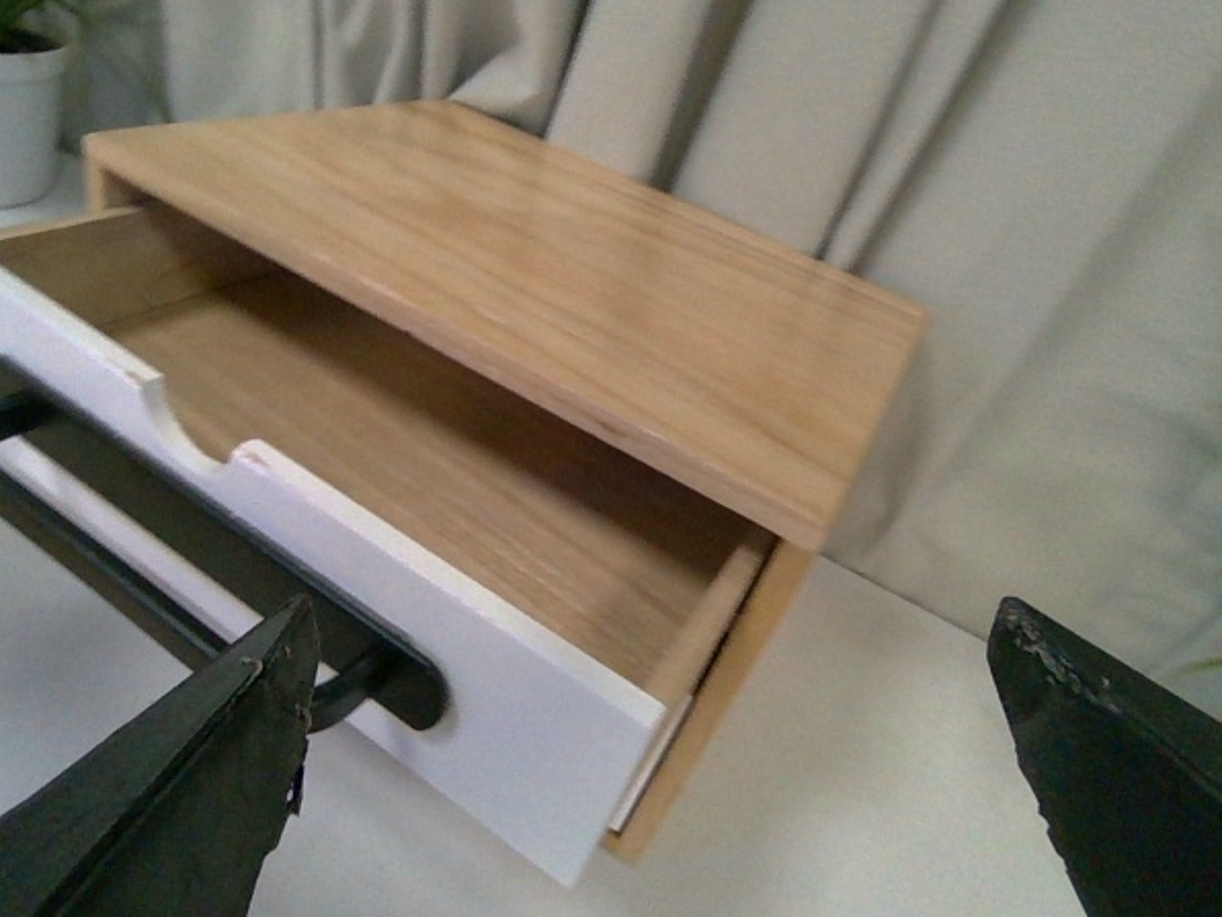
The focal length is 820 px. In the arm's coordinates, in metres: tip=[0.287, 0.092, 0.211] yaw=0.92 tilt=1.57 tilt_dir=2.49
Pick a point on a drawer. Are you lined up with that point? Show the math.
Drawer: pixel (568, 583)
Spot straight below the gripper: (513, 913)
Offset right in the picture ≈ 0.028 m
Offset up in the picture ≈ 0.177 m
Picture right, in the arm's axes = (cos(yaw), sin(yaw)) = (cos(0.92), sin(0.92)) = (0.606, 0.796)
Picture up, in the arm's axes = (-sin(yaw), cos(yaw)) = (-0.796, 0.606)
Move = offset right * picture right + offset up * picture up = 0.028 * (0.606, 0.796) + 0.177 * (-0.796, 0.606) = (-0.124, 0.130) m
Goal = tip + move = (0.287, 0.092) + (-0.124, 0.130) = (0.163, 0.222) m
Distance to move = sqrt((-0.124)^2 + 0.130^2) = 0.180 m
Lined up (within 0.02 m)? 0.180 >= 0.02, so no
